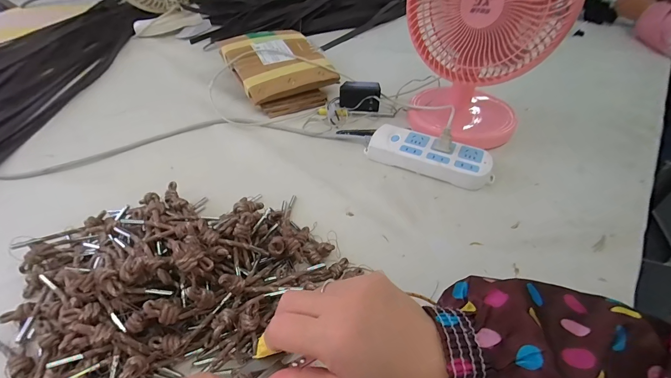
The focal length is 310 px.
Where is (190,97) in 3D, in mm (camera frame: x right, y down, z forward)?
(-281, -178, 610)

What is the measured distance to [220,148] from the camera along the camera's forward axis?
525 mm

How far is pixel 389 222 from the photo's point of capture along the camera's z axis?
420 mm

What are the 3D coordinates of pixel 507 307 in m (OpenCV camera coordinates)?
(0.116, 0.080, 0.211)

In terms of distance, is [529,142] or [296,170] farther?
[529,142]

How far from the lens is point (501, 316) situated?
0.685ft

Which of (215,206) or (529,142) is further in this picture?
(529,142)

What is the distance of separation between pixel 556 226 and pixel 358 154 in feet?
0.96

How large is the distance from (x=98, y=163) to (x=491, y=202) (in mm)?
610

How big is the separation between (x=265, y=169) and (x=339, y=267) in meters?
0.21

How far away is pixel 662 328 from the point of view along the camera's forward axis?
22.5 cm

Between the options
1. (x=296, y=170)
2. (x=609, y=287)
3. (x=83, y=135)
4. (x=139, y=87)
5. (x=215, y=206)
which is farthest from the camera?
(x=139, y=87)

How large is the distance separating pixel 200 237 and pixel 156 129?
13.59 inches

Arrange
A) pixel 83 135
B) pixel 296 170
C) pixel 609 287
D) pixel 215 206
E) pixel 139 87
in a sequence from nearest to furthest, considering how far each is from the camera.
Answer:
pixel 609 287 → pixel 215 206 → pixel 296 170 → pixel 83 135 → pixel 139 87

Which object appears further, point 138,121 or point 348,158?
point 138,121

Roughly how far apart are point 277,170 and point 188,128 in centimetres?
20.8

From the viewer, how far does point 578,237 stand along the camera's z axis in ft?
1.30

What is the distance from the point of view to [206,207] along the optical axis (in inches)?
17.04

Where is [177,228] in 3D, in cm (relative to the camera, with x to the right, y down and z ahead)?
(-16.8, 4.2, 33.3)

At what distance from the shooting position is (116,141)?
544 mm

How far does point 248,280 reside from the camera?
31.4cm

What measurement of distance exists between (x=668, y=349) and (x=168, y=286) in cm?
39.7

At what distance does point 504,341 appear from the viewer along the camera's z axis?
0.653ft
